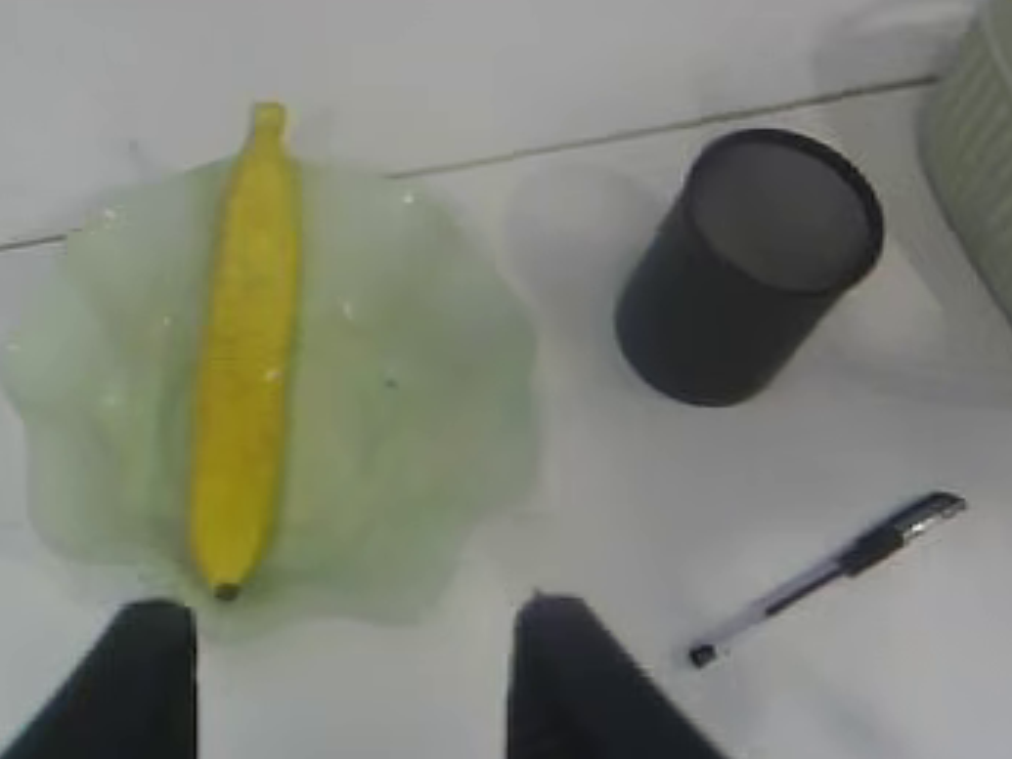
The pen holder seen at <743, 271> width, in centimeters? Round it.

8 centimeters.

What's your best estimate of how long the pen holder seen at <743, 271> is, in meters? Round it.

0.13 meters.

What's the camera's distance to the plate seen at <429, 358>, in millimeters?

625 millimeters.

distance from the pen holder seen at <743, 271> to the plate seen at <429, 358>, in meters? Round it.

0.14 meters.

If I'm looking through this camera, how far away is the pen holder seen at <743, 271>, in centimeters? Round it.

56 centimeters.

